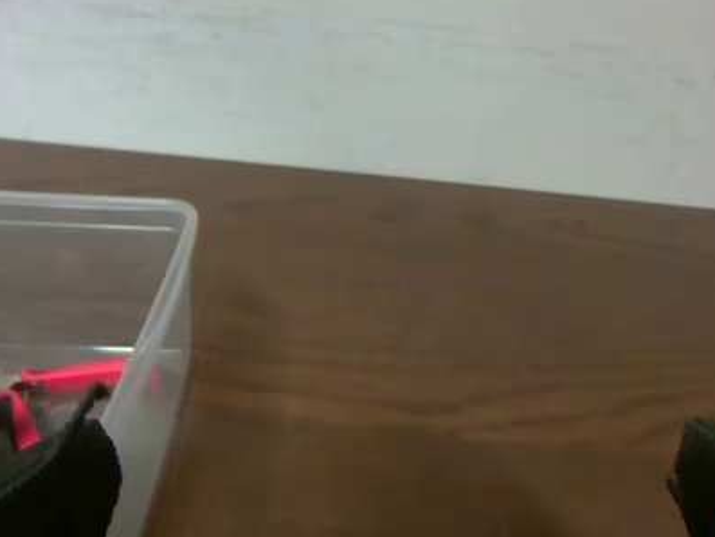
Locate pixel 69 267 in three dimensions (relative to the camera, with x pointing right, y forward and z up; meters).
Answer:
(-0.162, 0.339, 0.001)

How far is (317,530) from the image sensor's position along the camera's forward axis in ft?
0.887

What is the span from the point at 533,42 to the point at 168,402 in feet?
1.464

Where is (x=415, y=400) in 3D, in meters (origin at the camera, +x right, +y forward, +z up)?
(0.034, 0.344, -0.077)

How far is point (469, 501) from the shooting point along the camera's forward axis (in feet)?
0.941

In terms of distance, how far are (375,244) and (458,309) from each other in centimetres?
10.6

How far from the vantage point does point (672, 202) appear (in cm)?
61.0

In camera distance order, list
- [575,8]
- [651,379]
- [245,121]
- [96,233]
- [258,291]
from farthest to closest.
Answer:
1. [245,121]
2. [575,8]
3. [258,291]
4. [651,379]
5. [96,233]

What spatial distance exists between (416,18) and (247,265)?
10.98 inches

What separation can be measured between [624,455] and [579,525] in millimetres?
59

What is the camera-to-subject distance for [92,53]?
57.7cm

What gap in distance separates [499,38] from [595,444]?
38.1 centimetres

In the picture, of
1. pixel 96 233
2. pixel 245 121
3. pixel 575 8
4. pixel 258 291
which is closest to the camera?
pixel 96 233

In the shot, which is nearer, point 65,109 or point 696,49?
point 696,49

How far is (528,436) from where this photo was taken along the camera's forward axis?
32.5cm

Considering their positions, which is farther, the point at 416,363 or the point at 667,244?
the point at 667,244

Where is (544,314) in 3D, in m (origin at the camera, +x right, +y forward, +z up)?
(0.138, 0.425, -0.034)

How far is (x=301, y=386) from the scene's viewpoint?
349 millimetres

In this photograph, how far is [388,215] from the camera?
54.5cm

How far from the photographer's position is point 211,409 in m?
0.330

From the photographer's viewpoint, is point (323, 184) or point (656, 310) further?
point (323, 184)

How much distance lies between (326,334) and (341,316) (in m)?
0.023

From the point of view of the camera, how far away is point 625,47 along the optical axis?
1.744 ft
